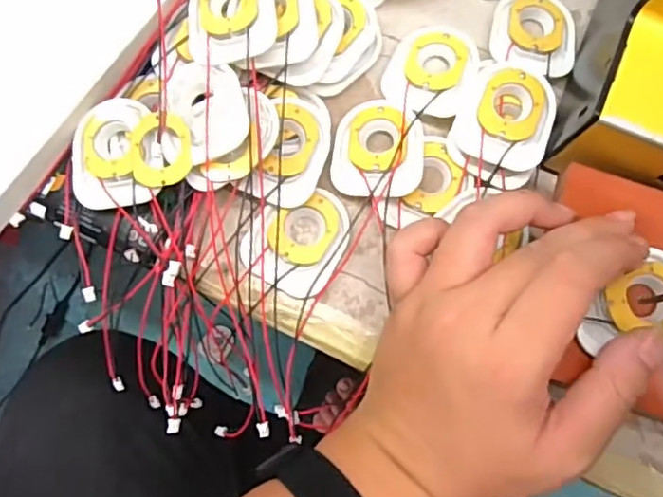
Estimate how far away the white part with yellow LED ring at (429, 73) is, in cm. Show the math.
Endpoints: (449, 29), (409, 111)
Actual span ≈ 5.3 cm
Span in pixels = sqrt((449 - 409)^2 + (111 - 29)^2) = 91 px
Focal length ≈ 610 px
Distance from the camera = focal length * actual span / span in pixels = 610 * 5.3 / 91 = 35.5 cm
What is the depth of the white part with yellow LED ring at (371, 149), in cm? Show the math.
Endpoints: (377, 99), (377, 197)
Actual span ≈ 5.3 cm
Span in pixels = 197 - 99 = 98 px
Distance from the camera = focal length * actual span / span in pixels = 610 * 5.3 / 98 = 33.0 cm
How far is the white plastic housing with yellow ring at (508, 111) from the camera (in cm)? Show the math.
Endpoints: (521, 67), (489, 165)
Actual span ≈ 5.7 cm
Span in pixels = sqrt((521 - 489)^2 + (165 - 67)^2) = 103 px
Distance from the camera = focal length * actual span / span in pixels = 610 * 5.7 / 103 = 33.8 cm
